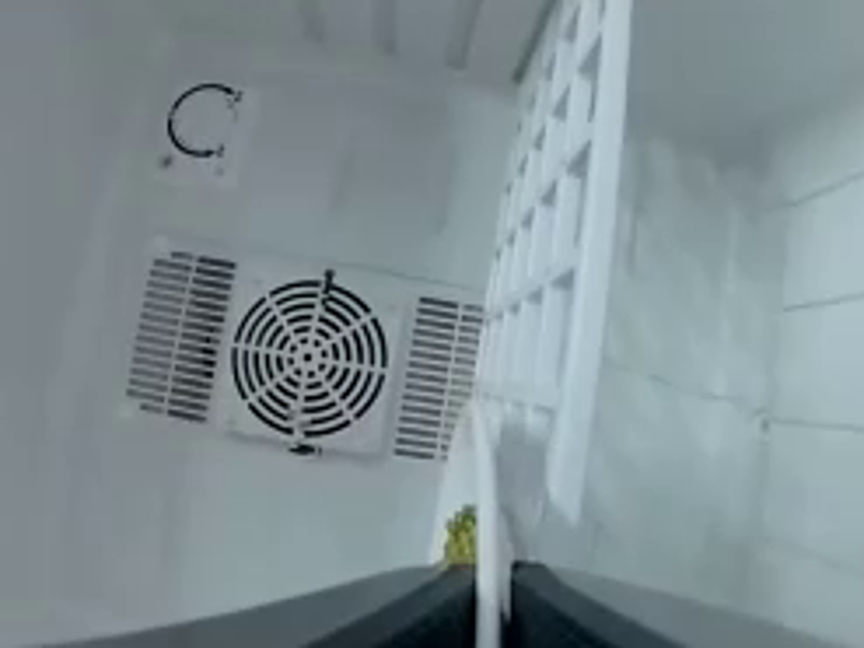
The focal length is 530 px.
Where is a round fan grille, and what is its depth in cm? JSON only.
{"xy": [306, 348], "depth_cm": 26.5}
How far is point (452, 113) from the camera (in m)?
0.300
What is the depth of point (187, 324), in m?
0.257
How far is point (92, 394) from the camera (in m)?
0.241
